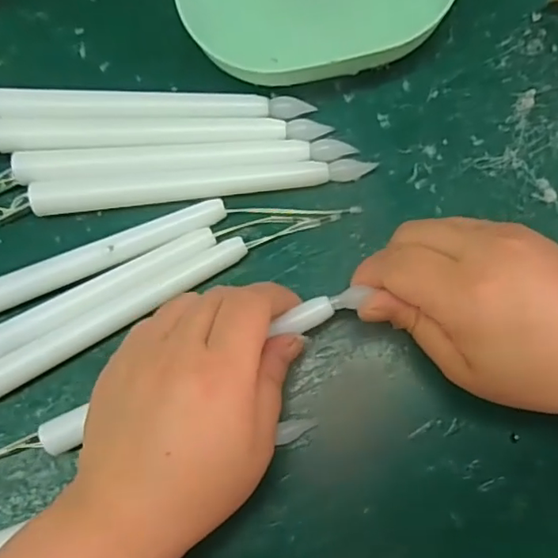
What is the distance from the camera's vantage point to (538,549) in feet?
0.818

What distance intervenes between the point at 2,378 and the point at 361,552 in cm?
20.0

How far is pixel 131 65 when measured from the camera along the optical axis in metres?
0.333

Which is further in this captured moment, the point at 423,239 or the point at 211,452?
the point at 423,239

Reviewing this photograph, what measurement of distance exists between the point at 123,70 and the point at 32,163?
74 mm

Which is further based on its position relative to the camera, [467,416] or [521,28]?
[521,28]

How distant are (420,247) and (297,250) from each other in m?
0.077

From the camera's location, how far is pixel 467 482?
0.858 feet

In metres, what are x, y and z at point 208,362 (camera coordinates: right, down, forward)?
(-0.027, 0.034, 0.221)

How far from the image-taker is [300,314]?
0.260 m

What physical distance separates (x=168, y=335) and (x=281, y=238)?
0.289 ft

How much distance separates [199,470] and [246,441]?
22 mm

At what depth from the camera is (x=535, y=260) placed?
0.233m

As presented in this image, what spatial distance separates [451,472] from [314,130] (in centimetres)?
18.7

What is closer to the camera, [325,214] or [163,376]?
[163,376]

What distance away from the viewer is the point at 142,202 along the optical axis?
0.307 m

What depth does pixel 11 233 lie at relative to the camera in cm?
31.3

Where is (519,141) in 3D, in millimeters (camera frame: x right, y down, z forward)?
(125, -69, 301)

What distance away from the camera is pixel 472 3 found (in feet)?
1.060

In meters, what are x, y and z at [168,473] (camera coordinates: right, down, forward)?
(-0.041, 0.074, 0.206)

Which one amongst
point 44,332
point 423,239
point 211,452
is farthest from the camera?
point 44,332

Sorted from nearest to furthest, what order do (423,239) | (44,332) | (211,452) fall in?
(211,452)
(423,239)
(44,332)

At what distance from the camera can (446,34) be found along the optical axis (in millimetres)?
319
